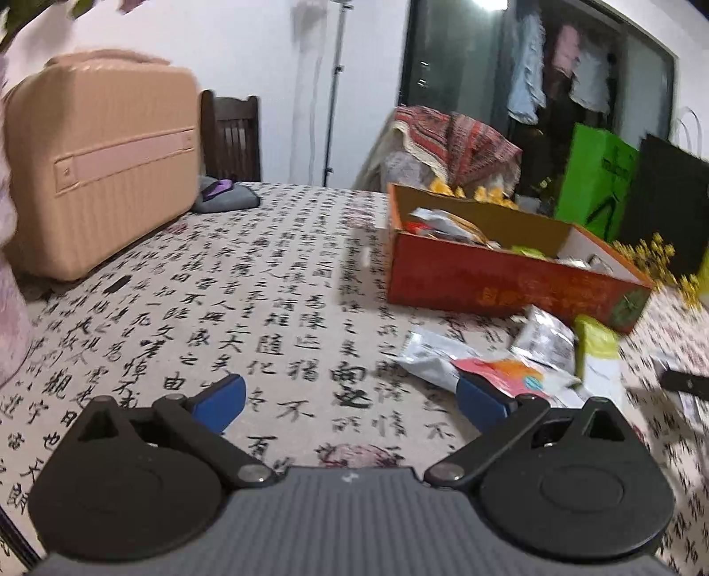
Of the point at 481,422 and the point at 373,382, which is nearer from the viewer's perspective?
the point at 481,422

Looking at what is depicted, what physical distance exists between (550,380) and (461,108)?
2.104 m

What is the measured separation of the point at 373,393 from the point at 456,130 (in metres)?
1.170

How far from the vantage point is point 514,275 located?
0.278 m

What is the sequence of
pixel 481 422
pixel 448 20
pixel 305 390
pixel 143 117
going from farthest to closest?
pixel 448 20
pixel 143 117
pixel 305 390
pixel 481 422

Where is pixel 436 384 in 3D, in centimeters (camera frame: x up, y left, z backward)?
(-6.0, -5.7, -21.4)

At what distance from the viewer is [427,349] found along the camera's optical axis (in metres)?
0.246

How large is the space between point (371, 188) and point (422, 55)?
3.843 ft

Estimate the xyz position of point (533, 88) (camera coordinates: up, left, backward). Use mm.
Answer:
(1645, -1445, -1967)

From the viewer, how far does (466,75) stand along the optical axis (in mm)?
1662

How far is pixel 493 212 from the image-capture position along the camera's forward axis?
1.531ft

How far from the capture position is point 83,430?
63 mm

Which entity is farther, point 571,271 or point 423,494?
point 571,271

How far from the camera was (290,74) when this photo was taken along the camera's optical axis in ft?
4.773

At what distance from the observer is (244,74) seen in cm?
93.3

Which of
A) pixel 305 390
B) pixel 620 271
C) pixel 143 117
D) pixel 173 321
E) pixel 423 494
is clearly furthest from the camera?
pixel 620 271

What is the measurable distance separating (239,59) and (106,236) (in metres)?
0.921

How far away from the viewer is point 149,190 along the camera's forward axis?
0.353m

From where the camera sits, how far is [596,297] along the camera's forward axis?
0.281 metres

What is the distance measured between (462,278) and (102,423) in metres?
0.280

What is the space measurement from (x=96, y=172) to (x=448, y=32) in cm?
215.3

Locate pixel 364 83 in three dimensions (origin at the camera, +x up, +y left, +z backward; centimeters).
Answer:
(117.5, -6.9, -157.0)
